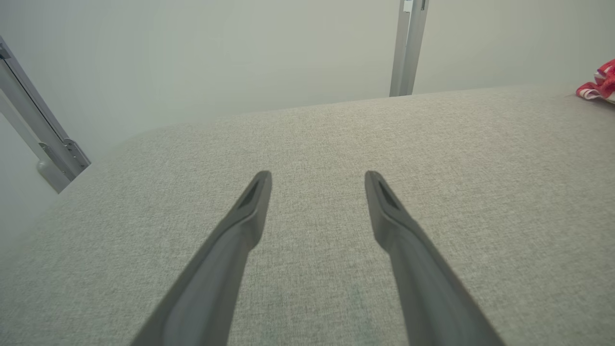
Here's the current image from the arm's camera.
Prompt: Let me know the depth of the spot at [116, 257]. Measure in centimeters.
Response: Roughly 17.8 centimeters from the viewpoint.

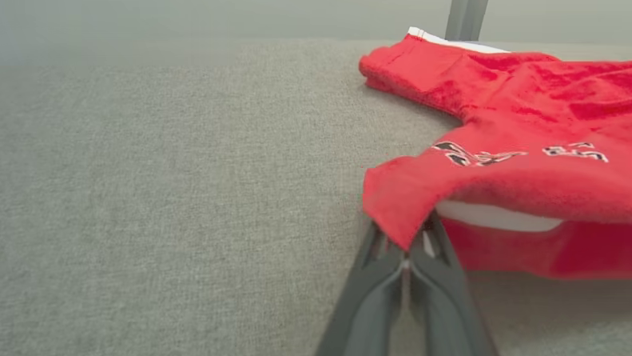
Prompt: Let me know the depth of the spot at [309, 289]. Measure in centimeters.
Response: Roughly 18.5 centimeters from the viewpoint.

